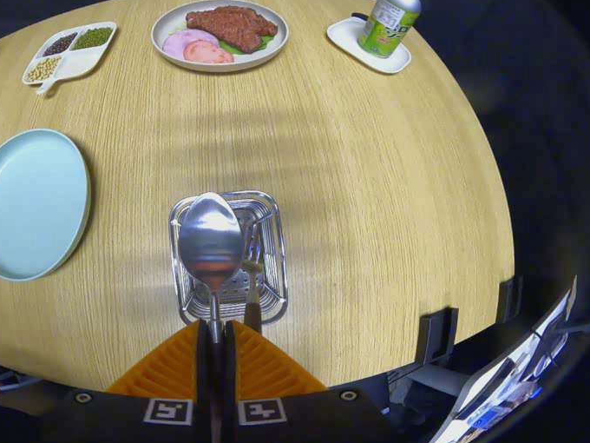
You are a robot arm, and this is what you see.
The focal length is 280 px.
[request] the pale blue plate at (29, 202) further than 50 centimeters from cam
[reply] No.
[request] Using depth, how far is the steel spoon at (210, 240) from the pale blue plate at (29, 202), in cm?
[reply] 29 centimeters or so.
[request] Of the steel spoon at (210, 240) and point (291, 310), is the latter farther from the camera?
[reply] Yes.
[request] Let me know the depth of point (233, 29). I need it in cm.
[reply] Its depth is about 31 centimeters.
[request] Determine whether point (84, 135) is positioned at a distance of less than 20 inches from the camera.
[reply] Yes.
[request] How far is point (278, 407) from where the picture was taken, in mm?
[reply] Close to 67 millimeters.
